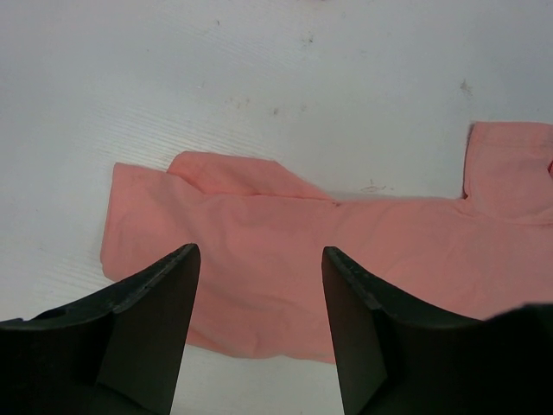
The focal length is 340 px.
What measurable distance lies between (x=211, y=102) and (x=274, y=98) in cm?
6.3

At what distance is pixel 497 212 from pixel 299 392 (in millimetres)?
303

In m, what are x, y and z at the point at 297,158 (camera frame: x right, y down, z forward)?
(0.025, -0.055, 0.344)

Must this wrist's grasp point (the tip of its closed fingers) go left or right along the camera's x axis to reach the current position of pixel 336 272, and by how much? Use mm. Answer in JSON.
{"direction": "right", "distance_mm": 28}

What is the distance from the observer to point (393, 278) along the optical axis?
36.2 cm

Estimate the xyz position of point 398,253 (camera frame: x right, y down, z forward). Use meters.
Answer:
(0.136, 0.044, 0.364)

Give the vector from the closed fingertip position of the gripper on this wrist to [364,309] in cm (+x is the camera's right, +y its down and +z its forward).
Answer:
(2.9, 0.8, -6.2)

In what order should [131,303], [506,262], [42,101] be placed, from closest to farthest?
[131,303], [42,101], [506,262]

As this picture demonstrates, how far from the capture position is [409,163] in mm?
371

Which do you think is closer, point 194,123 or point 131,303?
point 131,303

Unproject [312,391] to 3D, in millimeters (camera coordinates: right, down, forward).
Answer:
(40, 184, 345)

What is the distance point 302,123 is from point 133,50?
17.4 cm

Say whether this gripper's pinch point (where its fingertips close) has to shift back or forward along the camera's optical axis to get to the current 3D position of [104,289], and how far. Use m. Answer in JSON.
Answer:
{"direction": "back", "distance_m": 0.057}

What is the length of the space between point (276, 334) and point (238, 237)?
0.335 ft

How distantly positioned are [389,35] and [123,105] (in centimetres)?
28.8

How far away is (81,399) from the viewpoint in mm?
63

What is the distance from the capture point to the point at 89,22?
11.89 inches

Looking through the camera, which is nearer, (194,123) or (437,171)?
(194,123)

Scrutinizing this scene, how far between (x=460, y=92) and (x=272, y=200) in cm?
25.7

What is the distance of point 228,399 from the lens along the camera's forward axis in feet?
1.072

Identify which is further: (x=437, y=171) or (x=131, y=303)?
(x=437, y=171)

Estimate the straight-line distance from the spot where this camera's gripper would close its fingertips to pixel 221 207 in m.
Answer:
0.183

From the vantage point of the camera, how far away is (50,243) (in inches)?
11.58

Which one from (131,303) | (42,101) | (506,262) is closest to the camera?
(131,303)

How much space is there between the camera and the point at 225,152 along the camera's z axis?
0.328m

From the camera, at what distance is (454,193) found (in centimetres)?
38.4

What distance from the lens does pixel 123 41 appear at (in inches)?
12.13
